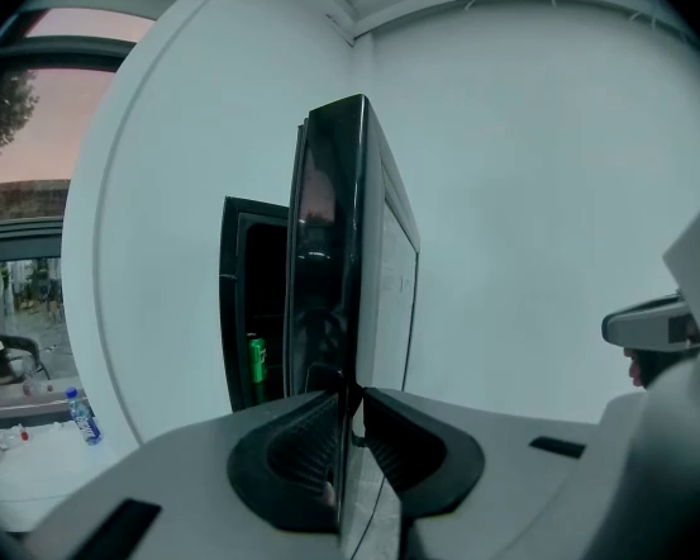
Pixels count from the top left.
Q1. Let me know the depth of point <232, 229>. I need it in inches. Leave out the unit.
A1. 8.9

Q2. In terms of depth, which comes first from the camera: point <513, 195> or point <306, 314>?
A2. point <306, 314>

Q3. How long would a straight line from point <213, 183> to point <513, 195> be? I need it in inches. Leave out the unit.
A3. 39.5

Q4. If you measured from the camera, would point <344, 308> or point <213, 183> be closer?
A4. point <344, 308>

Q5. Tell me the distance between the camera and point <452, 132>. I need it in inches. Leave out the unit.
A5. 26.0

Q6. Estimate the camera's range to point <296, 245>. I need it in inches. Leave out the unit.
A6. 3.9

Q7. How far is it from point <306, 314> over to point <452, 132>? I need it in inches. Leave out the unit.
A7. 38.6

